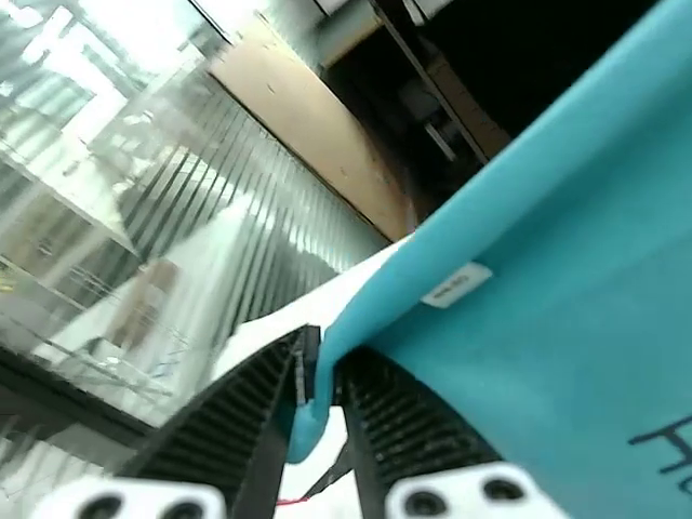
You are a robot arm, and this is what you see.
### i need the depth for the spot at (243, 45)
58.4 inches or so.

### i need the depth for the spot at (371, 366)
4.3 inches or so.

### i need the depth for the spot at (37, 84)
36.8 inches or so.

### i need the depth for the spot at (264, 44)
61.5 inches or so.

